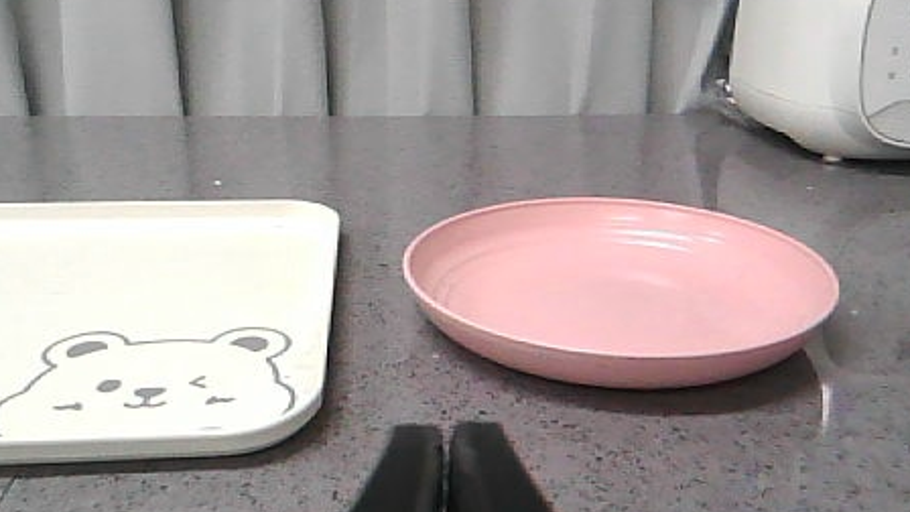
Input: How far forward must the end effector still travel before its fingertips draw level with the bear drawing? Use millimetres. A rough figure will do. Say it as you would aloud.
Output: two hundred fifty-nine millimetres
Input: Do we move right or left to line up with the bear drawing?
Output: left
